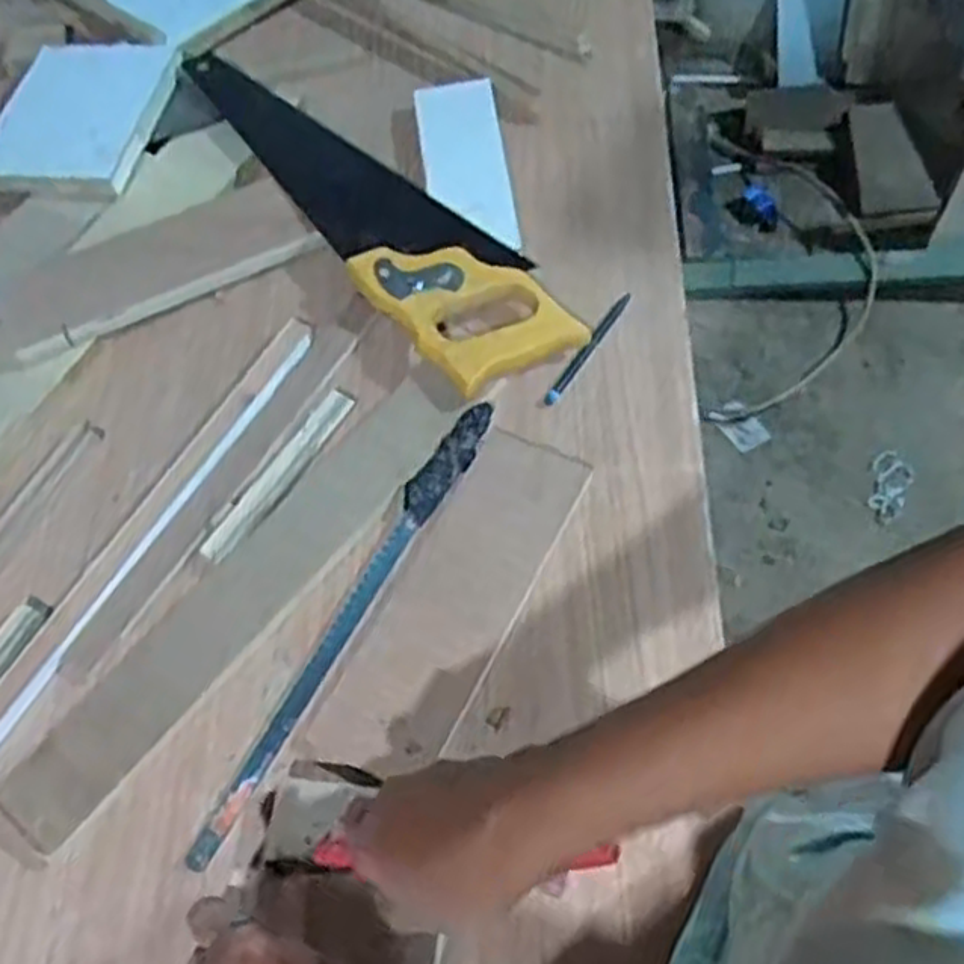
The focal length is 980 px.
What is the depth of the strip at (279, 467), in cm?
62.3
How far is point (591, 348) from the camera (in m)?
0.655
